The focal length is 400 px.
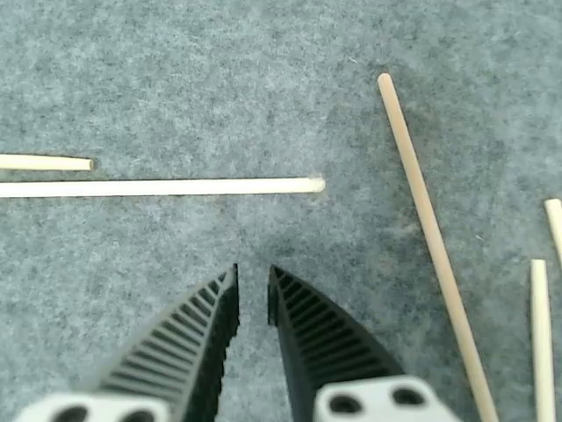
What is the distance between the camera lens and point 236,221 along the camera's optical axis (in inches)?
7.02

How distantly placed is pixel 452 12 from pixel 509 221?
103 mm

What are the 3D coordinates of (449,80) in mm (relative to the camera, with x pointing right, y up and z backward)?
(81, 63, -190)

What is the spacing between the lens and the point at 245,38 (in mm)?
189

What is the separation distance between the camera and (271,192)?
18.2cm

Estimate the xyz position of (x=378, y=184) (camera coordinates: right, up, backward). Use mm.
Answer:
(46, 13, -182)

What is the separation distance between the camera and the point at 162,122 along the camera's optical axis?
18.4 centimetres

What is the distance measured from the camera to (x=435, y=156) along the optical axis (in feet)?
0.605

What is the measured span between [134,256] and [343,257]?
94 millimetres

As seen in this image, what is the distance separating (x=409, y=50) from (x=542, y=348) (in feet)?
0.483

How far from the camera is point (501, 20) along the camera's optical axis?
0.632 ft

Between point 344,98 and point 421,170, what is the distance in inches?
1.93

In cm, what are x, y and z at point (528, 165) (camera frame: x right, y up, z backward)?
(11.7, 2.2, -18.7)

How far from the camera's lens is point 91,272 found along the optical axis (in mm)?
178

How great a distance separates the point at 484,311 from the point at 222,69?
0.163 metres

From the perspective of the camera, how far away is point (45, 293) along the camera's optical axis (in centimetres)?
17.8

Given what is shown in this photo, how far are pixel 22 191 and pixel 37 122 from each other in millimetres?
33

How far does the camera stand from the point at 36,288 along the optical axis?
17.8 centimetres
